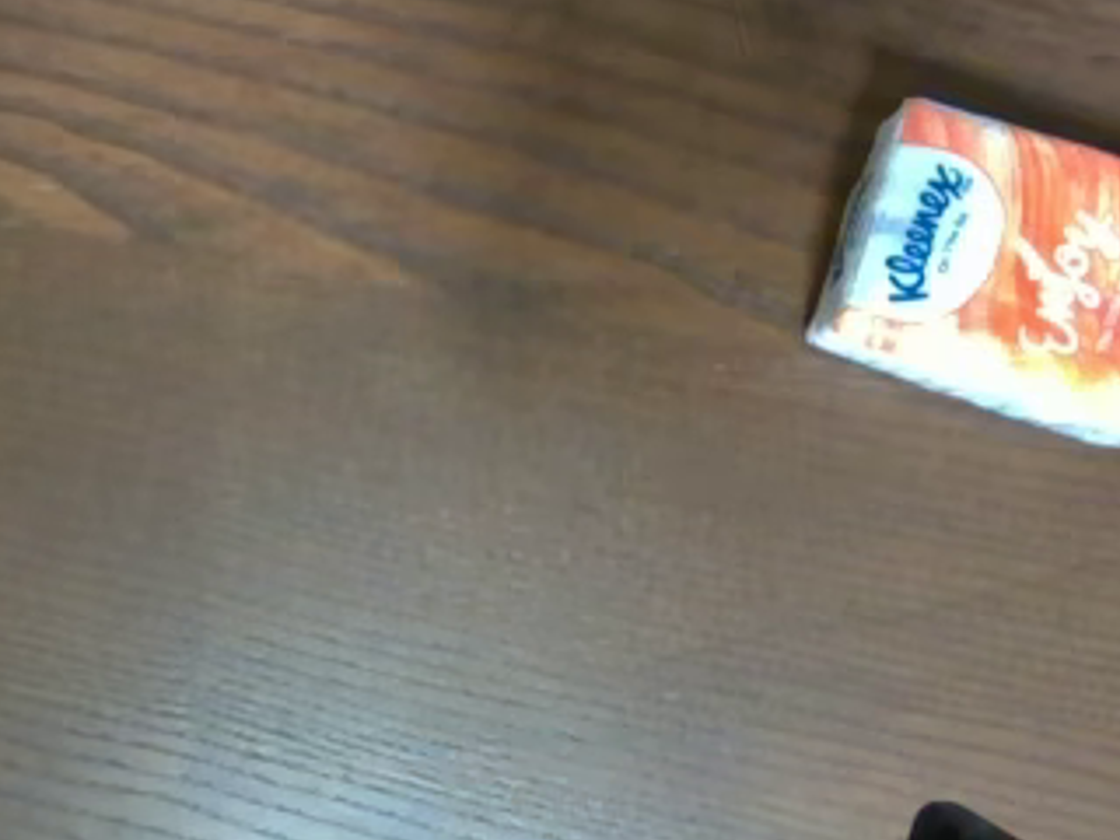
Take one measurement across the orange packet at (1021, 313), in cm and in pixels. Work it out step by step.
Actual span ≈ 5.5 cm
Endpoints: (992, 406), (1076, 146)
Apparent span = √((1076 - 992)² + (406 - 146)²) = 273 px
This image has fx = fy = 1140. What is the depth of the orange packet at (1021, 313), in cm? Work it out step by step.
Depth = focal length · actual span / apparent span = 1140 · 5.5 / 273 = 23.0 cm
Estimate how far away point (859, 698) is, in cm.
26.2
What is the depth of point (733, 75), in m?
0.265
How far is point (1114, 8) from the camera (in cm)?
25.6
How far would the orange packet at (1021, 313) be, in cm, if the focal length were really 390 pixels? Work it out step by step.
Depth = focal length · actual span / apparent span = 390 · 5.5 / 273 = 7.9 cm
